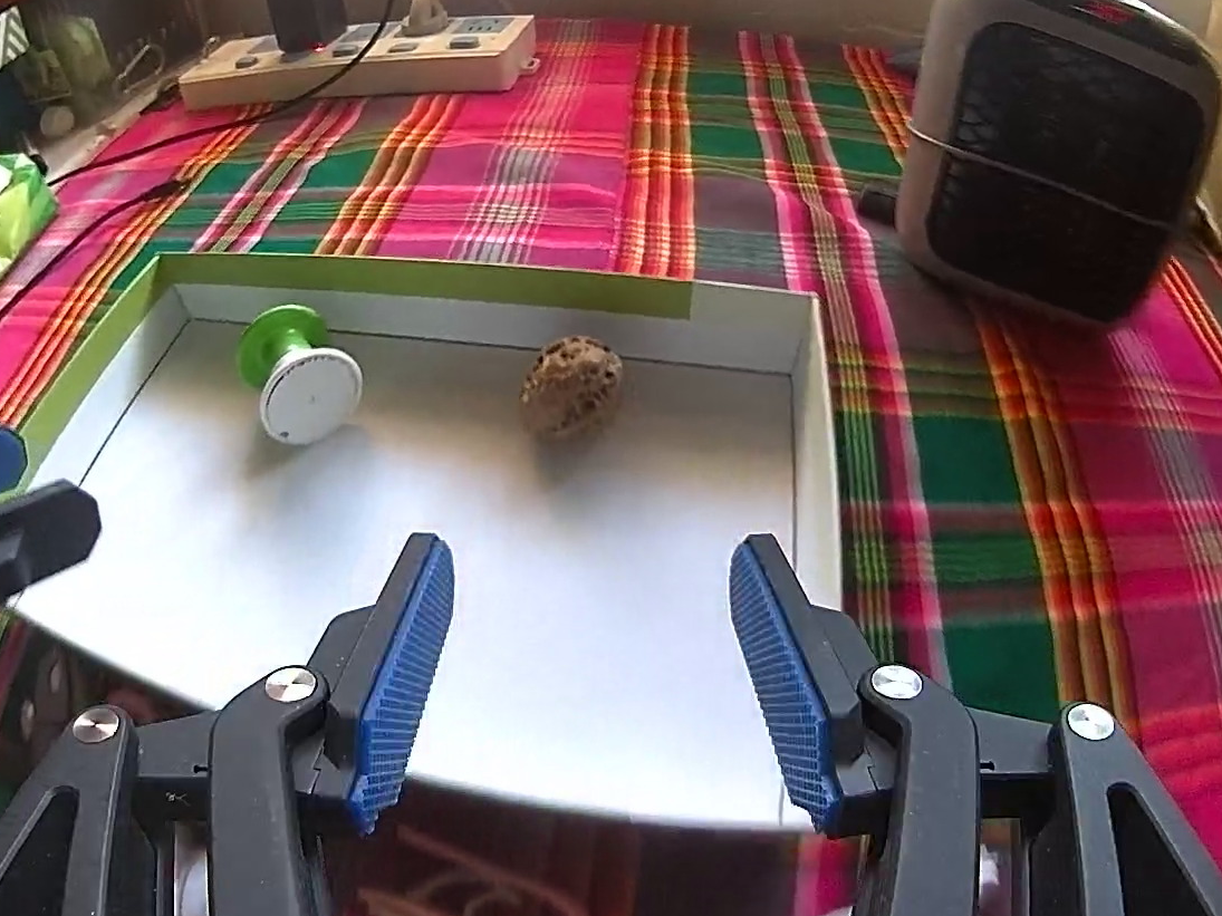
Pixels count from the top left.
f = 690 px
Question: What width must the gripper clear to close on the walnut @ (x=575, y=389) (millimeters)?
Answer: 27

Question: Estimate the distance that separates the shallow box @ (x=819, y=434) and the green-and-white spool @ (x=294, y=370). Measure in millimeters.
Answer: 146

